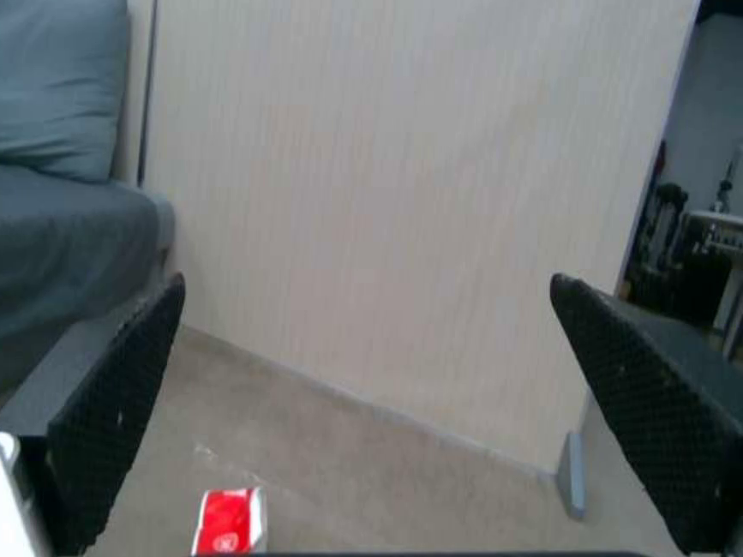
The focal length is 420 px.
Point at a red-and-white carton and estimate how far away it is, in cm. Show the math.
Pixel: (230, 519)
Edge pixels: (196, 522), (266, 519)
Apparent size = sqrt((266 - 196)^2 + (522 - 519)^2) = 70 px
Physical size ≈ 10.8 cm
Distance = focal length * physical size / apparent size = 420 * 10.8 / 70 = 64.8 cm
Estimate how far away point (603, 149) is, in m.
0.973
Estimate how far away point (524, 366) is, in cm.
109.7
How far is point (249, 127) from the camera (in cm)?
117.7
